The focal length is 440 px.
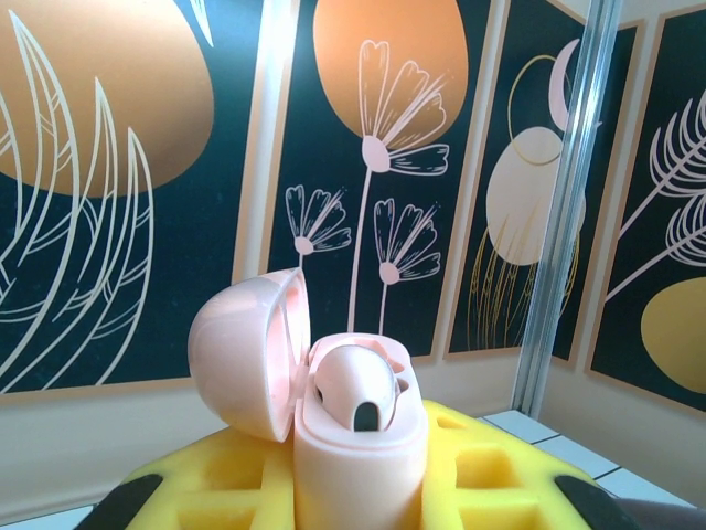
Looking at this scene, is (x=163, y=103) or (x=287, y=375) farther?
(x=163, y=103)

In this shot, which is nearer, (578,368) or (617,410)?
(617,410)

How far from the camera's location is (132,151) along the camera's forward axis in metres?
0.435

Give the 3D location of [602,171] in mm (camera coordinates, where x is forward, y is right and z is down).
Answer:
(790, 460, -175)

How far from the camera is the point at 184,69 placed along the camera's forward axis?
446 mm

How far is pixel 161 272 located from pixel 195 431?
0.201 m

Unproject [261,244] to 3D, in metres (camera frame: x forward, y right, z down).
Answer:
(0.528, -0.107, -0.028)

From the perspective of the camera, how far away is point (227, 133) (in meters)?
0.482

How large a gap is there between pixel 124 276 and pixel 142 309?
4.1 centimetres

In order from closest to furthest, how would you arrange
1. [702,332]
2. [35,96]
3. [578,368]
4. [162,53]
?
[35,96] < [162,53] < [702,332] < [578,368]

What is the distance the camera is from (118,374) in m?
0.466

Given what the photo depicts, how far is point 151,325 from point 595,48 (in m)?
0.869

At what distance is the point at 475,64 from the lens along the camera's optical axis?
2.178 ft

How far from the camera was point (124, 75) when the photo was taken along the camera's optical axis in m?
0.418

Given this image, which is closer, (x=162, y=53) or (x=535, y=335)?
(x=162, y=53)

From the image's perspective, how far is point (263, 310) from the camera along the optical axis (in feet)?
0.215

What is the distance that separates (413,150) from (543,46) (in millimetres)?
338

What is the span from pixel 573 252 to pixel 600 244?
51 millimetres

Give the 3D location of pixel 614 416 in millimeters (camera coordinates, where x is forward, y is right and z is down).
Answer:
(754, 461, 260)

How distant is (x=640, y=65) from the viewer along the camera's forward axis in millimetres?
746

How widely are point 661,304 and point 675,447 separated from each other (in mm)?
224

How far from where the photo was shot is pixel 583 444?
0.794 meters

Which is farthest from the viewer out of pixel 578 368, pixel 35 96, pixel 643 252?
pixel 578 368
